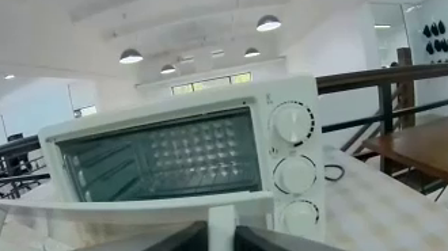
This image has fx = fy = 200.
Q: How much jaw opening does the dial located at column 295, row 174 require? (Unit: centimeters)
A: Somewhere near 5.0 cm.
